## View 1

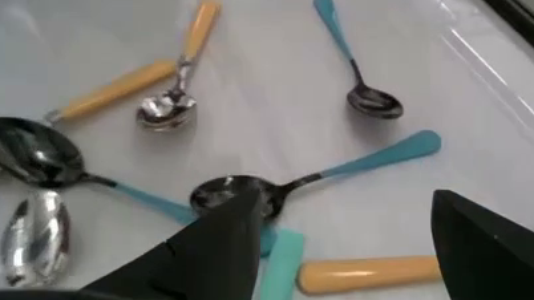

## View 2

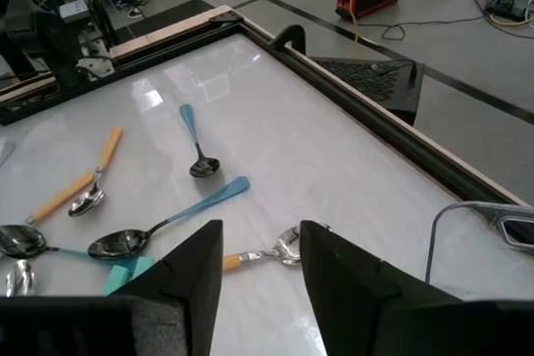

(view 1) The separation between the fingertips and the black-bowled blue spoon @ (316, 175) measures 20.1 cm.
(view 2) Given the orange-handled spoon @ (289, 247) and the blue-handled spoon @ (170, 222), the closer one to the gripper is the orange-handled spoon.
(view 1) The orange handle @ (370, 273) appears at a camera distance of 26.9 cm.
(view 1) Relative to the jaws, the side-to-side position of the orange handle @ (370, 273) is 2.8 cm right.
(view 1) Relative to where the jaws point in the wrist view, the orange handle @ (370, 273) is 12.0 cm down.
